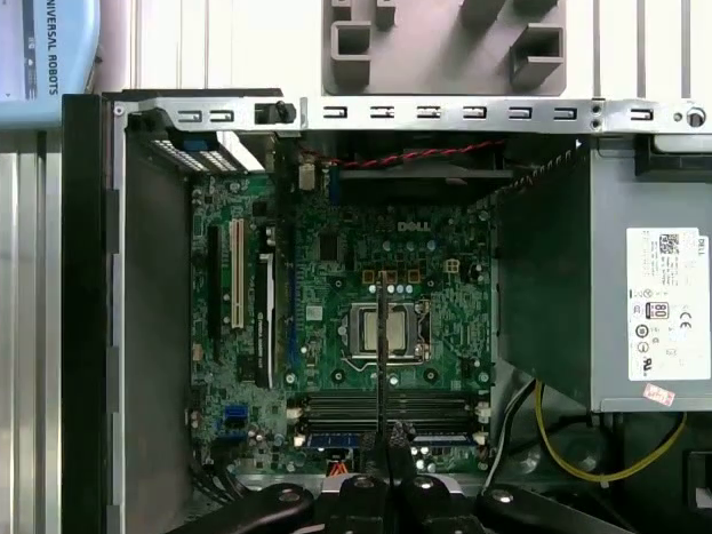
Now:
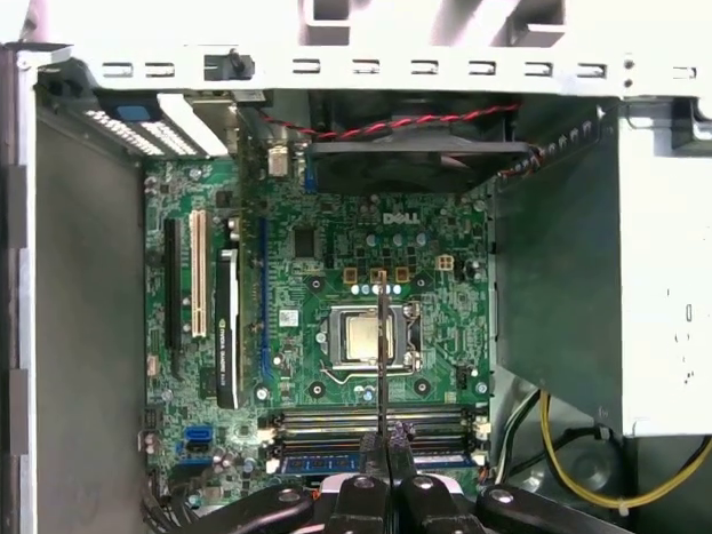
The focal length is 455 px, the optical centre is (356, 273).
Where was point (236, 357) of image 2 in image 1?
[271, 344]
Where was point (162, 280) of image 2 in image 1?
[206, 279]
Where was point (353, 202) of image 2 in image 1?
[371, 212]
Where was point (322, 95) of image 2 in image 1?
[347, 132]
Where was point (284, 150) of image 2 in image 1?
[311, 167]
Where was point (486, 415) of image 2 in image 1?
[487, 401]
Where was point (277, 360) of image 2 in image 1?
[303, 350]
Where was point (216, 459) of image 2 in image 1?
[251, 433]
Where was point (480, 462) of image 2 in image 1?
[481, 442]
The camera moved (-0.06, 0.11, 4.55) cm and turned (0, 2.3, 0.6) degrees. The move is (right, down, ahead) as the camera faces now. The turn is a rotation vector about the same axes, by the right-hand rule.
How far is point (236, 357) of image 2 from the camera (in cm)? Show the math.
Match in image 1: (271, 344)
Lens distortion: small
Corrected for the turn = (271, 344) rotated by (0, -2.3, -0.6) degrees = (253, 346)
Shift in x = 253 - 236 = 17 px
Pixels from centre = 253 - 356 = -103 px
Depth = (focal length * move right - pixels from centre * move ahead) / shift = (455 * (-0.06) - (-103) * 4.55) / 17 = (-27.3 - (-468.65)) / 17 = 441.35 / 17 = 26.0 cm
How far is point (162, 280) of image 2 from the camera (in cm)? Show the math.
Match in image 1: (206, 279)
Lens distortion: small
Corrected for the turn = (206, 279) rotated by (0, -2.3, -0.6) degrees = (186, 281)
Shift in x = 186 - 162 = 24 px
Pixels from centre = 186 - 356 = -170 px
Depth = (focal length * move right - pixels from centre * move ahead) / shift = (455 * (-0.06) - (-170) * 4.55) / 24 = (-27.3 - (-773.5)) / 24 = 746.2 / 24 = 31.1 cm
